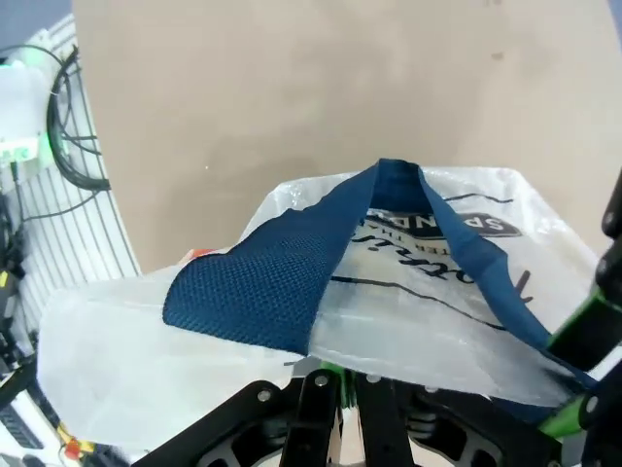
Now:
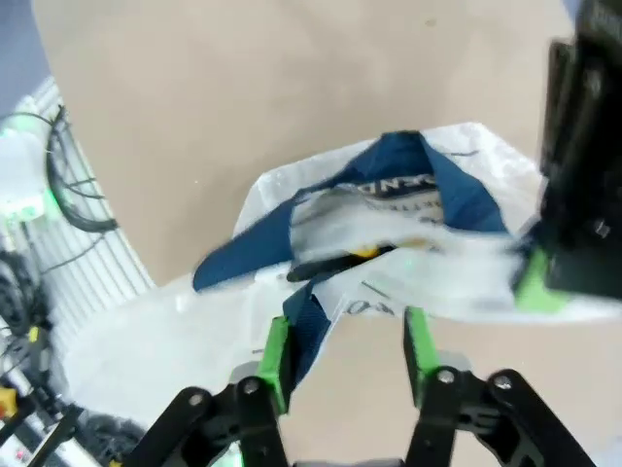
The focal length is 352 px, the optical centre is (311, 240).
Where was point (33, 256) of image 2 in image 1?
[18, 199]
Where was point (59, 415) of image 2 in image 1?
[16, 365]
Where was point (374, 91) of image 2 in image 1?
[423, 117]
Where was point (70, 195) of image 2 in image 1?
[68, 144]
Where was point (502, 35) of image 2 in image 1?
[563, 91]
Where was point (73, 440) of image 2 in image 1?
[25, 391]
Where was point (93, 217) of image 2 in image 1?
[87, 173]
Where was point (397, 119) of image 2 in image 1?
[439, 152]
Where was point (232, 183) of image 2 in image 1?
[247, 180]
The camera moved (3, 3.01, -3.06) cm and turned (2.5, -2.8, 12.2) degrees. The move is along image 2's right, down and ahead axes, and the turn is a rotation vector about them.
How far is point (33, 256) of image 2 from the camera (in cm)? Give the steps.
In image 1: (18, 199)
Lens distortion: too large to triangulate
Depth by eye ≈ 55.4 cm
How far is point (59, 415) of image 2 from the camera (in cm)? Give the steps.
In image 1: (16, 365)
Lens distortion: too large to triangulate
Depth by eye ≈ 63.3 cm
